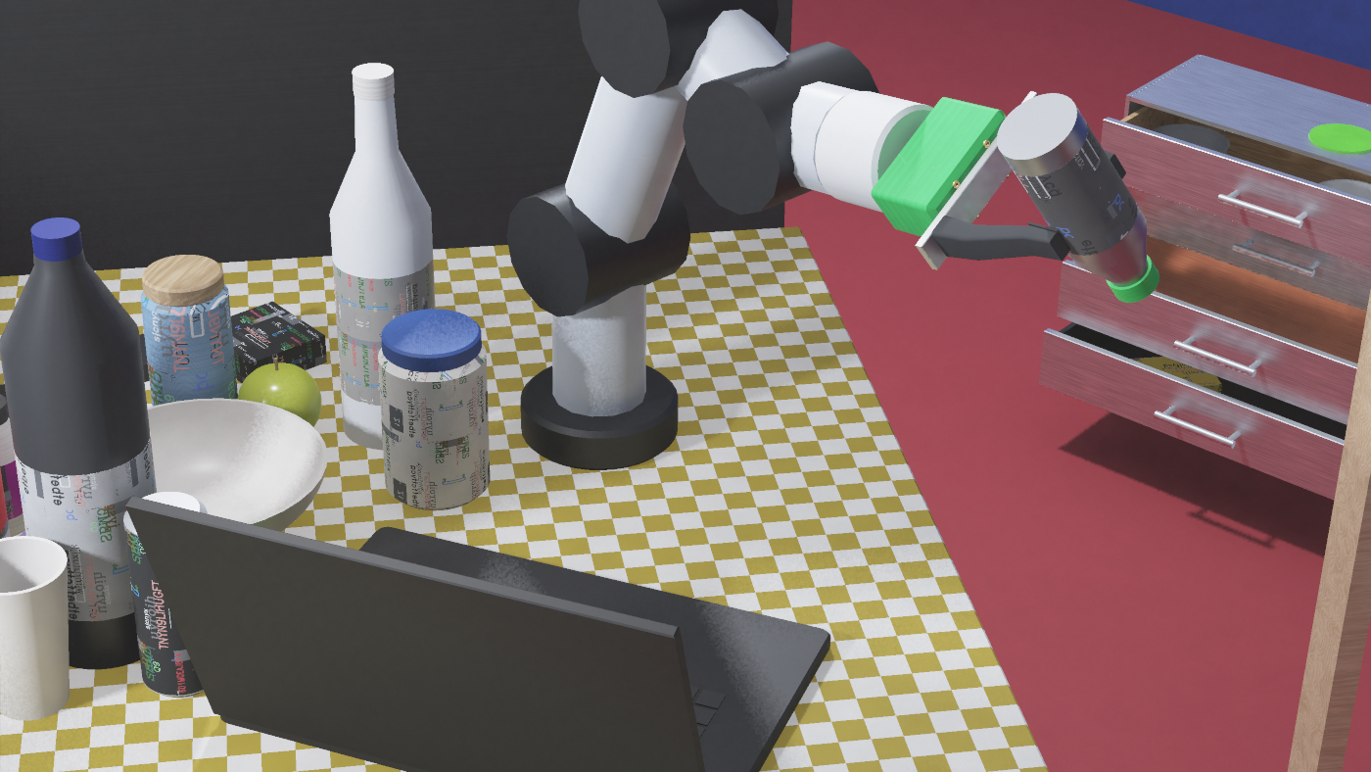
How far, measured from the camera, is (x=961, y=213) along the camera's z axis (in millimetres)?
1542

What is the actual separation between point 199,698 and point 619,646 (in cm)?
39.6

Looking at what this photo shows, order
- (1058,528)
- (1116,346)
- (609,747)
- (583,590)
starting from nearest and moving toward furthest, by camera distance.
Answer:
(609,747), (583,590), (1058,528), (1116,346)

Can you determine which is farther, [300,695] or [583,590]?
[583,590]

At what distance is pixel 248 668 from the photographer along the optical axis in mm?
1560

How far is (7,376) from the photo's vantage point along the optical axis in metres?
1.581

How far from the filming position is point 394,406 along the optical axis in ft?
5.936

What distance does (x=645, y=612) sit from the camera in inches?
67.73

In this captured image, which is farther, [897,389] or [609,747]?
[897,389]

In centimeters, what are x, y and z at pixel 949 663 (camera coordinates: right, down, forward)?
(18.0, 19.0, 169.4)

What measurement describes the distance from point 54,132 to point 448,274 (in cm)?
38.5

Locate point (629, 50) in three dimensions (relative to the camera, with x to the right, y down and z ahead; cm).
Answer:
(-3.8, -22.8, 168.2)

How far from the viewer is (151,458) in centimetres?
164.3

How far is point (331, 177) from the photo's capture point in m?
2.295

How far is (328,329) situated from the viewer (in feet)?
6.854

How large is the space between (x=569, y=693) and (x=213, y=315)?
0.565 metres

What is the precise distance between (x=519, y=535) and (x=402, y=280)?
0.692 ft
